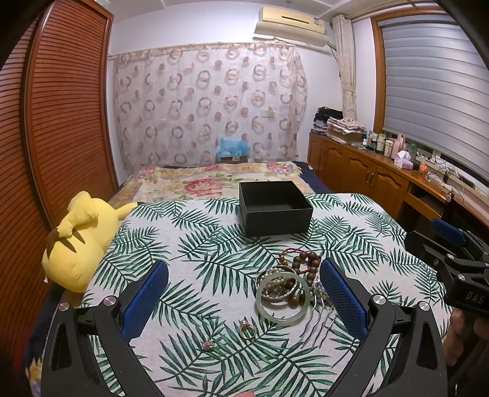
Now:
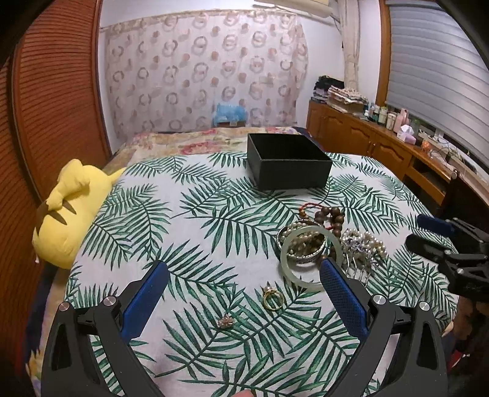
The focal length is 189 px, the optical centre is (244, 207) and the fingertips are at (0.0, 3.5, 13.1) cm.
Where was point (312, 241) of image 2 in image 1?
[286, 283]
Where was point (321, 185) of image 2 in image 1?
[304, 230]
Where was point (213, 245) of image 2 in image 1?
[203, 284]
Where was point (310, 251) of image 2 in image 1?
[284, 292]
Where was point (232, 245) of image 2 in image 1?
[218, 286]
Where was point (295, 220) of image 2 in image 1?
[274, 265]
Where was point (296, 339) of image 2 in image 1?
[264, 363]
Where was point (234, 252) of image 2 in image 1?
[220, 291]
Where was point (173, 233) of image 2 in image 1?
[171, 273]
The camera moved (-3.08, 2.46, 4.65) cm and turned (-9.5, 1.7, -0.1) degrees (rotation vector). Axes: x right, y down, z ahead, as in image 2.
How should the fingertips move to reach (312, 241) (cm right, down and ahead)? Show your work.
Match in image 1: (286, 283)
Lens distortion: small
Corrected for the turn = (286, 283) rotated by (9.5, -1.7, 0.1) degrees = (278, 248)
Disparity in x = 278 − 312 = -34 px
Pixels from centre = 278 − 244 = 34 px
Depth = (focal length × move right − pixels from centre × move ahead) ÷ disparity = (189 × (-3.08) − 34 × 4.65) ÷ (-34) = (-582.12 − 158.1) ÷ (-34) = -740.22 ÷ (-34) = 21.8 cm
Right of the camera ≈ 8.3 cm
Down from the camera ≈ 4.1 cm
Offset = (right, down, depth) − fingertips = (8.3, 4.1, 21.8) − (0.0, 3.5, 13.1) = (8.3, 0.6, 8.7) cm
If I closed now, would that point be between the fingertips? no
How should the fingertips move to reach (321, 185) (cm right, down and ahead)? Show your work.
Match in image 1: (304, 230)
Lens distortion: too large to triangulate
Depth by eye ≈ 31.6 cm
Right of the camera ≈ 13.8 cm
Down from the camera ≈ -4.0 cm
Offset = (right, down, depth) − fingertips = (13.8, -4.0, 31.6) − (0.0, 3.5, 13.1) = (13.8, -7.5, 18.5) cm
If I closed now, would that point be between the fingertips? no
